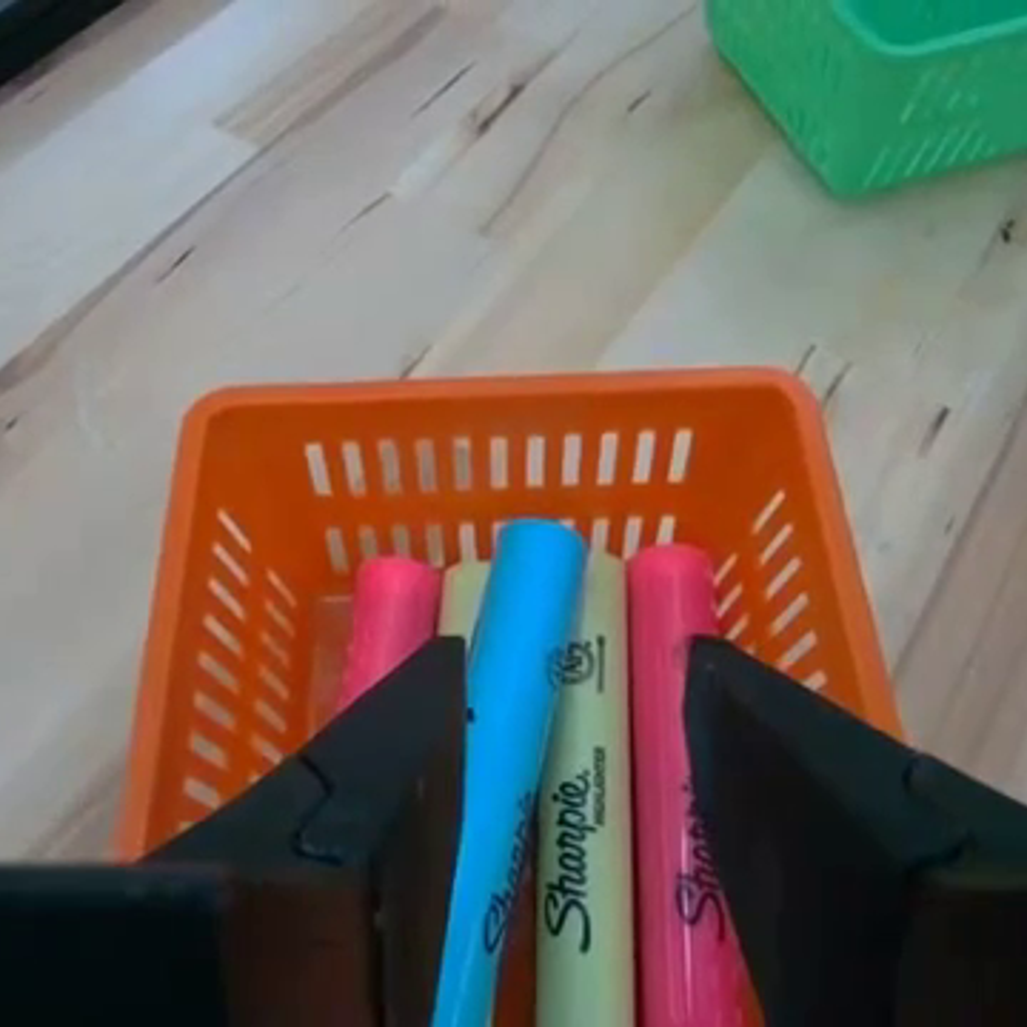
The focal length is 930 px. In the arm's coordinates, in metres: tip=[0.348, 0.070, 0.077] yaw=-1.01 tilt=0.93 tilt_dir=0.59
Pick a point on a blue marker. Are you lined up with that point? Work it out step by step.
Blue marker: pixel (506, 746)
Where the gripper would land if lowered straight down: (572, 832)
Offset right in the picture: about -0.011 m
Offset up in the picture: about 0.011 m
Picture right, in the arm's axes = (cos(yaw), sin(yaw)) = (cos(-1.01), sin(-1.01)) = (0.532, -0.847)
Picture up, in the arm's axes = (-sin(yaw), cos(yaw)) = (0.847, 0.532)
Move = offset right * picture right + offset up * picture up = -0.011 * (0.532, -0.847) + 0.011 * (0.847, 0.532) = (0.003, 0.015) m
Target = tip + move = (0.348, 0.070) + (0.003, 0.015) = (0.351, 0.085) m
Distance to move = sqrt(0.003^2 + 0.015^2) = 0.015 m
Lined up (within 0.02 m)? 0.015 < 0.02, so yes
